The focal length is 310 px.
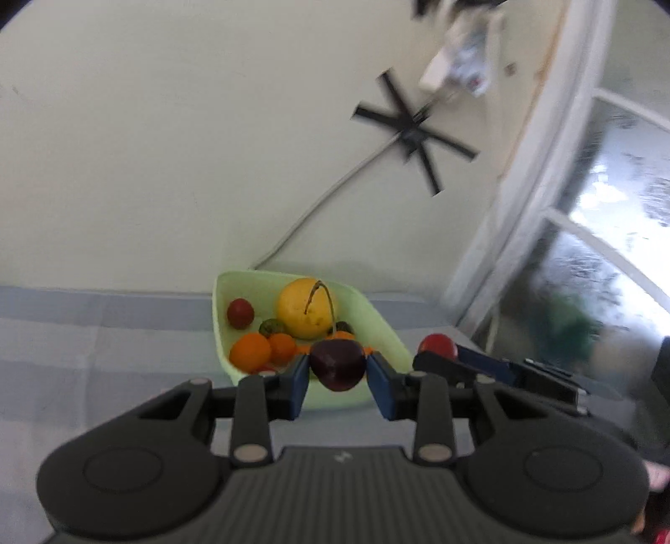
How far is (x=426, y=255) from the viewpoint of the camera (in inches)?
20.51

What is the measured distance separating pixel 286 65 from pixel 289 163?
4.28 inches

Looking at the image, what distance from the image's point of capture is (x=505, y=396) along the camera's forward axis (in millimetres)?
82

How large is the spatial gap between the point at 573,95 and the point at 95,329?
79.5 cm

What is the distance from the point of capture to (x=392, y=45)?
0.912 feet

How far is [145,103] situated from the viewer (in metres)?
0.206

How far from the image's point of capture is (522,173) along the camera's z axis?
0.466m

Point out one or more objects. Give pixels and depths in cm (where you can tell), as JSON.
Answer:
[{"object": "yellow lemon", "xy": [293, 314], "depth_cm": 31.1}, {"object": "blue-grey striped cloth", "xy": [104, 335], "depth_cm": 23.2}, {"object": "cable", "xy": [318, 201]}, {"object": "dark cherry", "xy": [337, 363], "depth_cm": 14.1}, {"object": "pale green bowl", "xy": [389, 335], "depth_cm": 31.5}, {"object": "red fruit", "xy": [240, 313], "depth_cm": 30.8}]

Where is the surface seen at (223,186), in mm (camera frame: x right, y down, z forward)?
(-124, -103, 297)

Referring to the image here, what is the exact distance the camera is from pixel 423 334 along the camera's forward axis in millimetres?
437

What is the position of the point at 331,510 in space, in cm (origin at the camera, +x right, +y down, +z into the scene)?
(-0.2, 3.8, 4.2)

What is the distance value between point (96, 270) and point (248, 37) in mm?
289

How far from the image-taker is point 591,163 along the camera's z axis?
0.393 meters

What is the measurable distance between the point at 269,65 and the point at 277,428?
329 mm

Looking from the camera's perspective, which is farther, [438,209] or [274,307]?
[438,209]

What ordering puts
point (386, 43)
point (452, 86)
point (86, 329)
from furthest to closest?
point (452, 86), point (386, 43), point (86, 329)

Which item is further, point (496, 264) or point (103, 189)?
point (496, 264)

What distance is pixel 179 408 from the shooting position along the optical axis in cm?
7.8
